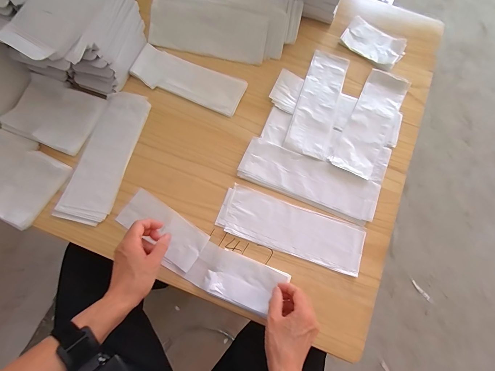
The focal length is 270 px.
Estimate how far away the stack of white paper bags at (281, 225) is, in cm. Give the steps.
Opposite edges: (221, 206), (361, 255)
True size ≈ 27.3 cm
Size in pixels = √((361 - 221)² + (255 - 206)²) = 148 px
Depth = focal length × true size / size in pixels = 270 × 27.3 / 148 = 49.8 cm
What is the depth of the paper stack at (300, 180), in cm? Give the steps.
Opposite edges: (243, 154), (376, 206)
True size ≈ 27.1 cm
Size in pixels = √((376 - 243)² + (206 - 154)²) = 143 px
Depth = focal length × true size / size in pixels = 270 × 27.1 / 143 = 51.2 cm
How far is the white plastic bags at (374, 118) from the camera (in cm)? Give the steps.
Opposite edges: (394, 75), (348, 171)
True size ≈ 21.5 cm
Size in pixels = √((394 - 348)² + (171 - 75)²) = 106 px
Depth = focal length × true size / size in pixels = 270 × 21.5 / 106 = 54.8 cm
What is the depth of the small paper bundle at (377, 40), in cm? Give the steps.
Opposite edges: (344, 30), (401, 58)
True size ≈ 14.1 cm
Size in pixels = √((401 - 344)² + (58 - 30)²) = 64 px
Depth = focal length × true size / size in pixels = 270 × 14.1 / 64 = 59.5 cm
